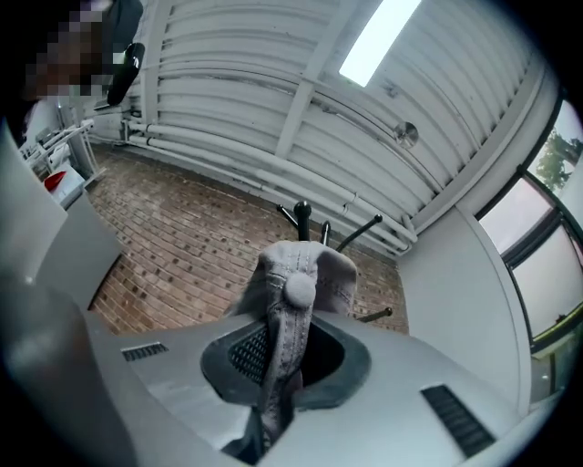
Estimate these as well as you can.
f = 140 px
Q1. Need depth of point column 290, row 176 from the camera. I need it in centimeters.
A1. 124.7 centimeters or so.

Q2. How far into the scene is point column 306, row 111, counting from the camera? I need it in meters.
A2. Around 1.028 meters.

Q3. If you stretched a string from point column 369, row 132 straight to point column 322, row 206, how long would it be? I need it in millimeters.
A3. I'd say 881 millimeters.

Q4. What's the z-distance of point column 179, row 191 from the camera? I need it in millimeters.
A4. 1054 millimeters.

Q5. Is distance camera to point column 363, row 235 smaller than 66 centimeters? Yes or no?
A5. no

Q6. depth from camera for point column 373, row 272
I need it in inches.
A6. Maybe 53.7 inches.

